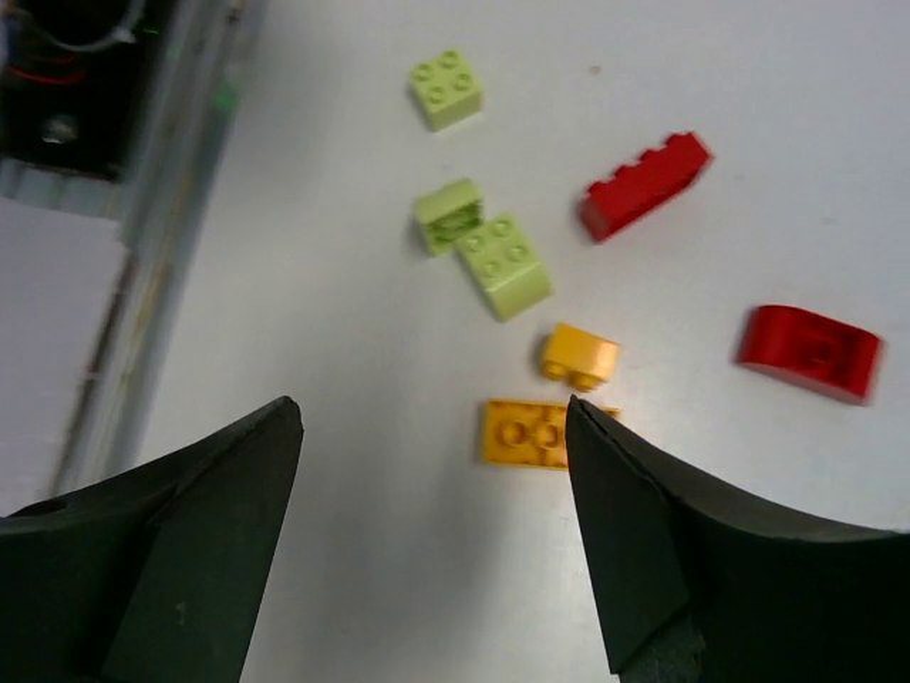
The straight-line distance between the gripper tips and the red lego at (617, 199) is 178 mm.
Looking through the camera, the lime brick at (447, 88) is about 306 mm away.
